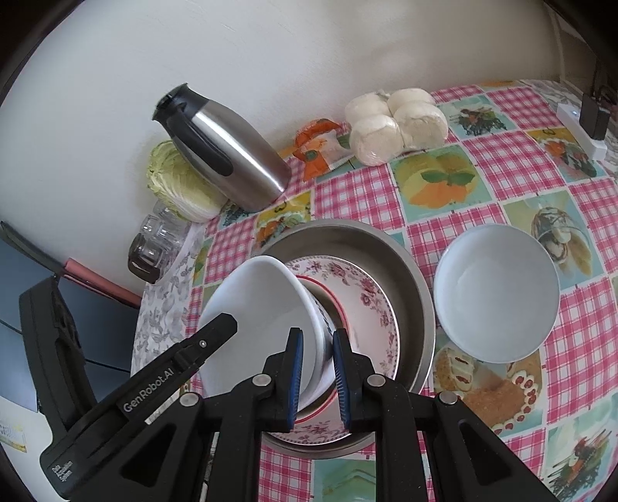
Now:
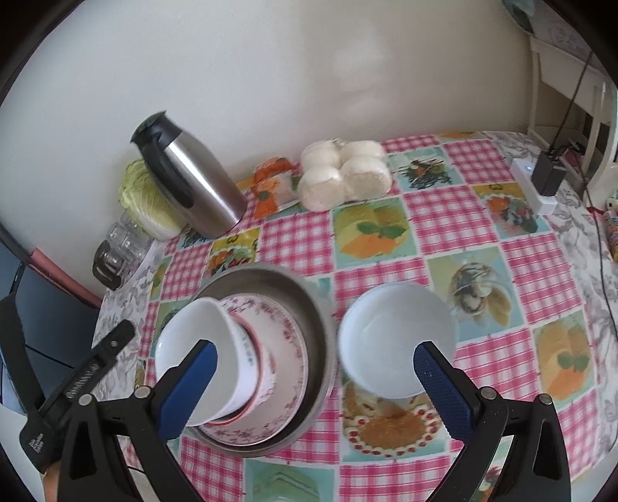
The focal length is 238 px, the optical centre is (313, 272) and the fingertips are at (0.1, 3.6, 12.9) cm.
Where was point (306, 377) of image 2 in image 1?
[398, 347]
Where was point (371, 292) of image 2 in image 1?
[461, 238]
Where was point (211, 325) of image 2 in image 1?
[277, 293]
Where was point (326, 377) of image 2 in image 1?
[426, 341]
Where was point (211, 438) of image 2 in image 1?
[275, 437]
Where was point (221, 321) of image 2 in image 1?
[288, 285]
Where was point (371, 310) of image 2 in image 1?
[464, 258]
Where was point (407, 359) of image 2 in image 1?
[507, 315]
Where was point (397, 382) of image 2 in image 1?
[500, 340]
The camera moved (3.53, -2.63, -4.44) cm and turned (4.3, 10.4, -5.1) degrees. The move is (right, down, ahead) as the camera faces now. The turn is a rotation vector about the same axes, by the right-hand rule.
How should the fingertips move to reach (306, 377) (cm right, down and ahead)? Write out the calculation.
Same point in image 1: (398, 347)
Lens distortion: too large to triangulate
Estimated depth ≈ 21.0 cm
Right of the camera ≈ -0.6 cm
Down from the camera ≈ 10.0 cm
From the fingertips = (right, down, depth) - fingertips = (-0.6, 10.0, 21.0) - (0.1, 3.6, 12.9) = (-0.7, 6.4, 8.1) cm
Is that point where the fingertips would close? no
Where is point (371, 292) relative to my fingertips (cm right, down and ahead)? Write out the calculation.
Same point in image 1: (461, 238)
Lens distortion: too large to triangulate
Estimated depth ≈ 23.6 cm
Right of the camera ≈ 5.9 cm
Down from the camera ≈ 2.1 cm
From the fingertips = (right, down, depth) - fingertips = (5.9, 2.1, 23.6) - (0.1, 3.6, 12.9) = (5.8, -1.5, 10.7) cm
Is that point where the fingertips would close? no
